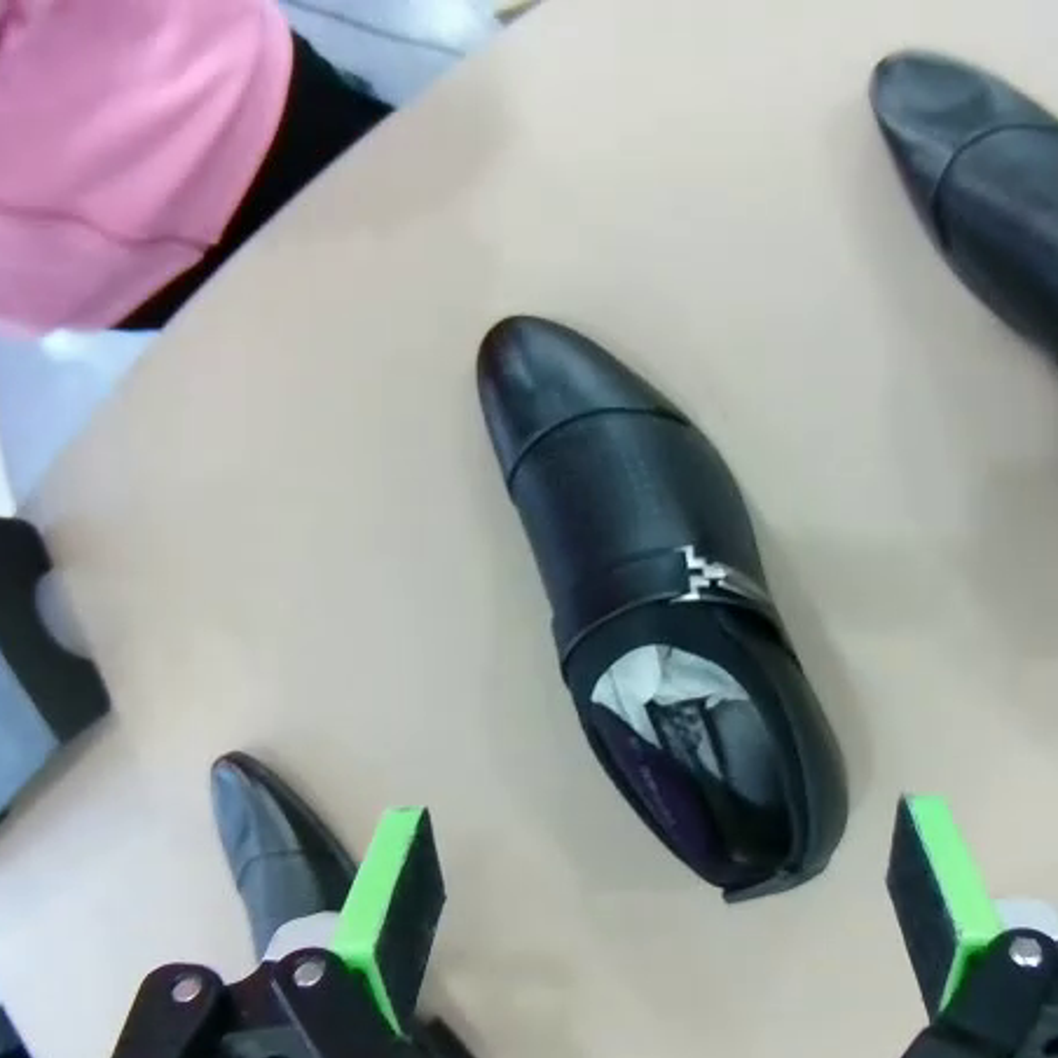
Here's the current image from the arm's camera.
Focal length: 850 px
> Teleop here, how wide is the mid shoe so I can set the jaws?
87 millimetres
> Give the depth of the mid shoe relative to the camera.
302 millimetres
